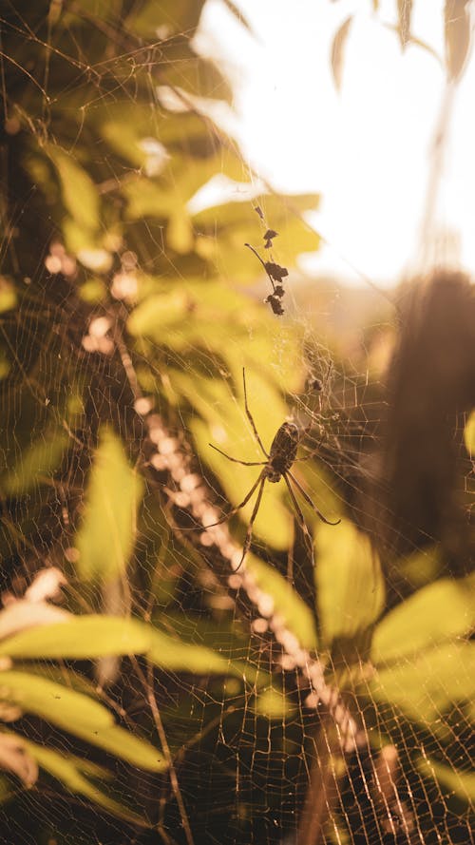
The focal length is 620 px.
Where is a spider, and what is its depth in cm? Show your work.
Pixel: (274, 473)
Opposite edges: (237, 568), (243, 369)
Size in pixels = sqrt((243 - 237)^2 + (568 - 369)^2) = 199 px
Actual size ≈ 10.6 cm
Depth = focal length * actual size / size in pixels = 620 * 10.6 / 199 = 33.0 cm
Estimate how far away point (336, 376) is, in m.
0.307
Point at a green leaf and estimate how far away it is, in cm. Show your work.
Pixel: (108, 512)
Opposite edges: (101, 579), (116, 436)
Size in pixels = sqrt((116 - 101)^2 + (579 - 436)^2) = 144 px
Actual size ≈ 7.6 cm
Depth = focal length * actual size / size in pixels = 620 * 7.6 / 144 = 32.7 cm
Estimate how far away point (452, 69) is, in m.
0.260
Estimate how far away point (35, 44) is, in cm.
34.8
